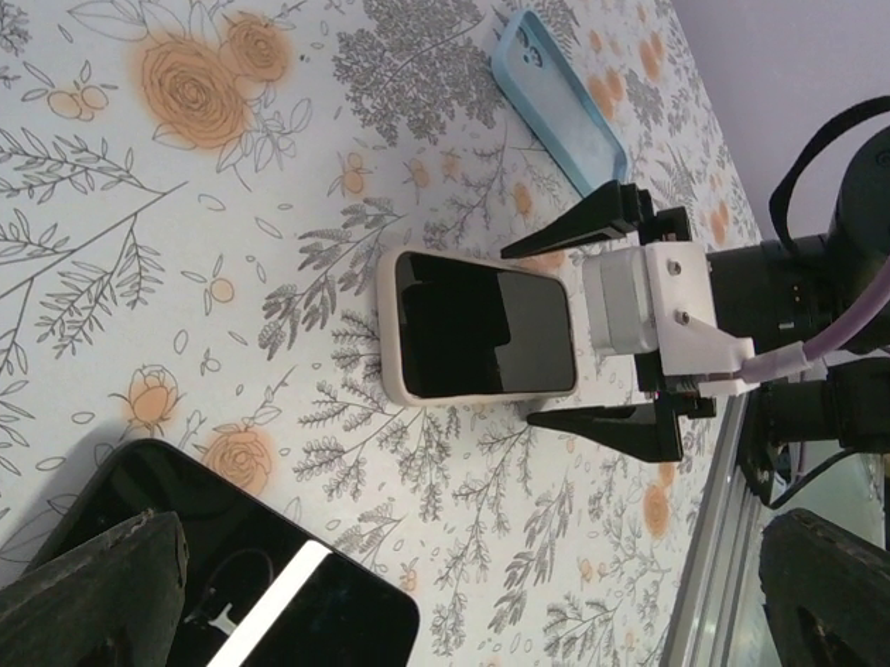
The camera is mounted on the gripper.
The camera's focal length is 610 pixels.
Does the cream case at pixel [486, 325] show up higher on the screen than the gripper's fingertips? Yes.
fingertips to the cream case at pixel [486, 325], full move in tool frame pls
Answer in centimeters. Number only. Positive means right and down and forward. [+1.0, +6.6, +22.4]
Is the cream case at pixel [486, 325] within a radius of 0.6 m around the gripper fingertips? Yes.
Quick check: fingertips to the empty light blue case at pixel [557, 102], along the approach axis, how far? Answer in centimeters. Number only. 40.1
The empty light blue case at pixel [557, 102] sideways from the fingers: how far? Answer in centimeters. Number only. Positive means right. +6.4
